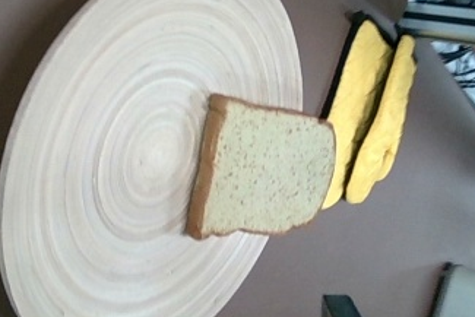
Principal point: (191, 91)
(1) Output the position of the bread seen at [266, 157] minus the position of the fingertips, along camera axes x forward, y right, z up, in centimeters.
Solution: (31.1, 7.3, 0.7)
